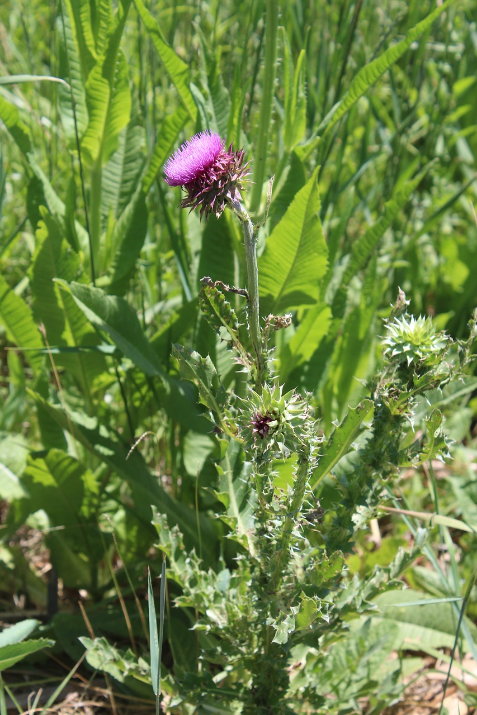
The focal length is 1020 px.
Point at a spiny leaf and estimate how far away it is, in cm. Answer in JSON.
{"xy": [340, 441], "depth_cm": 67.0}
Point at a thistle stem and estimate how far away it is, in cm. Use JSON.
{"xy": [252, 289], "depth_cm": 61.2}
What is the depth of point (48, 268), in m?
0.823
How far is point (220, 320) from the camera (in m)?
0.654
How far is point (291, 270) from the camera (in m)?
0.798
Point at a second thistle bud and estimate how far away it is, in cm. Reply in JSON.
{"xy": [274, 420], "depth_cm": 59.1}
